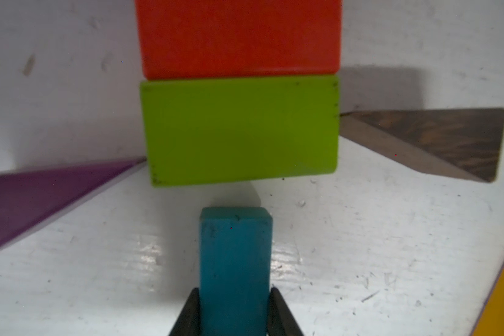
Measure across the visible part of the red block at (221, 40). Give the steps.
Real size ~ 5.9 cm
Edge pixels: (139, 40), (340, 40)
Size in pixels = 340 - 139 = 201 px
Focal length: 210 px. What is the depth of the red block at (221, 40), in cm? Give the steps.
Depth = focal length * real size / size in pixels = 210 * 5.9 / 201 = 6.2 cm
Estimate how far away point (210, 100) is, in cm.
6.1
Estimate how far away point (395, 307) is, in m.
0.12
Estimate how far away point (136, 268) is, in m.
0.10
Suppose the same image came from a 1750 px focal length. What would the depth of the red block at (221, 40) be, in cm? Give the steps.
Depth = focal length * real size / size in pixels = 1750 * 5.9 / 201 = 51.4 cm
